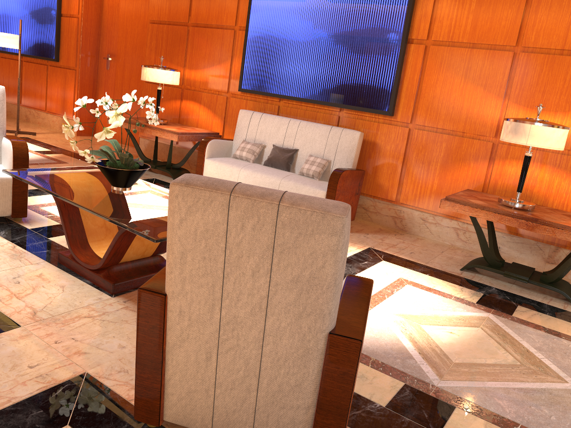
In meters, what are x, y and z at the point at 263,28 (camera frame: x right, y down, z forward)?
(-0.25, -1.91, 5.69)

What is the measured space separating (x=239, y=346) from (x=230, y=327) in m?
0.07

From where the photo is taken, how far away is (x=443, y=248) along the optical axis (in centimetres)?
466

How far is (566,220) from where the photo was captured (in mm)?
3613

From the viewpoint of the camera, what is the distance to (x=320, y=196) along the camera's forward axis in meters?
4.68

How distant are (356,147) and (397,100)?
629mm

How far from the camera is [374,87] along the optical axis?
16.4 ft

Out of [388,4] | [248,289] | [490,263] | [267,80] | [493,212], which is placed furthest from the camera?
[267,80]

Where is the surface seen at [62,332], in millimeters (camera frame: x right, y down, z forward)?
(-1045, 648, 2317)

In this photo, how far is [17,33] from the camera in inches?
338

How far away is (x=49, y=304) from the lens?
8.40ft

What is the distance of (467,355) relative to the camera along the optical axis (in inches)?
105

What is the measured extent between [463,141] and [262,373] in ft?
12.0

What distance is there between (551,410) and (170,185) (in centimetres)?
203

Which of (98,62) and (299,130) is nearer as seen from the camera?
(299,130)

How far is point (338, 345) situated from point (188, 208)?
604mm

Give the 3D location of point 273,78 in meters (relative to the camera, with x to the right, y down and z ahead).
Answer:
(-0.14, -1.33, 5.68)

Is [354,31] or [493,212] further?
[354,31]

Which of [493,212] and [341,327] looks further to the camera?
[493,212]

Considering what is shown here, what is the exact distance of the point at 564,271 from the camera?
11.9 ft

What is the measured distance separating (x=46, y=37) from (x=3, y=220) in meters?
5.56

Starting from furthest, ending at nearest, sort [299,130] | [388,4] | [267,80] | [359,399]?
[267,80] > [299,130] > [388,4] > [359,399]

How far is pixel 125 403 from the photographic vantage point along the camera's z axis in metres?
1.90
